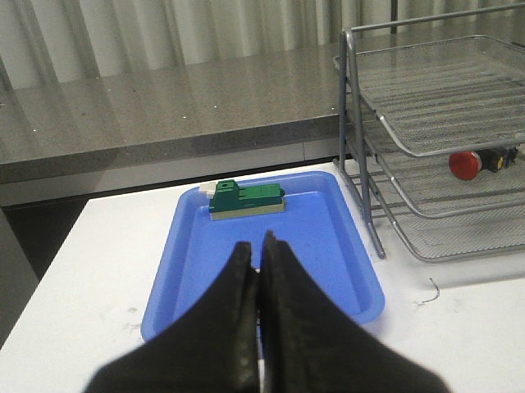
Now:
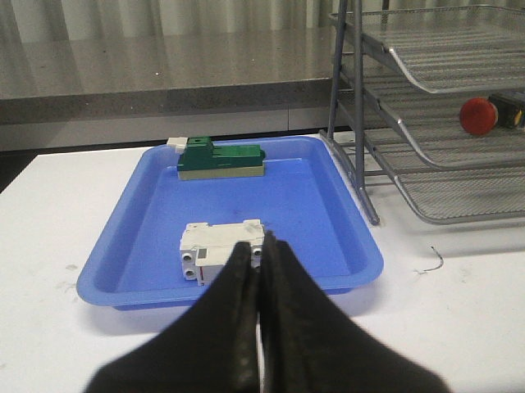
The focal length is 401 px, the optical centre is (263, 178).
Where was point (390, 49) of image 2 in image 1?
[381, 117]
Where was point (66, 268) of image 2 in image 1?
[128, 311]
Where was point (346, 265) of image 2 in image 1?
[356, 300]
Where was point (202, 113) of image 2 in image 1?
[226, 153]
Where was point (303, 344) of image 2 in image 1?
on the gripper
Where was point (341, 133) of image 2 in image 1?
[352, 161]
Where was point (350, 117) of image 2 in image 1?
[356, 157]
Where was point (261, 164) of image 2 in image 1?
[281, 201]
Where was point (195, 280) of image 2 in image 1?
hidden
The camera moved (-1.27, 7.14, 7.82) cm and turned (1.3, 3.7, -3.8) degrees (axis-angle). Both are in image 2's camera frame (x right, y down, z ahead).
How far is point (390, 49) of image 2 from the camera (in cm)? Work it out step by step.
In image 1: (381, 117)
Lens distortion: small
With the camera's turn undone = (381, 117) rotated by (-1.3, -3.7, 3.8) degrees = (356, 134)
Shift in y = 134 − 49 = 85 px
Pixels from centre = 134 − 178 = -44 px
Depth = (focal length × move down − pixels from centre × move ahead) / shift = (401 × 7.14 − (-44) × 7.82) / 85 = (2863.14 − (-344.08)) / 85 = 3207.22 / 85 = 37.7 cm
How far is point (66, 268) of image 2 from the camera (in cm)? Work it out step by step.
In image 1: (128, 311)
Lens distortion: small
With the camera's turn undone = (128, 311) rotated by (-1.3, -3.7, 3.8) degrees = (88, 314)
Shift in y = 314 − 268 = 46 px
Pixels from centre = 314 − 178 = 136 px
Depth = (focal length × move down − pixels from centre × move ahead) / shift = (401 × 7.14 − 136 × 7.82) / 46 = (2863.14 − 1063.52) / 46 = 1799.62 / 46 = 39.1 cm
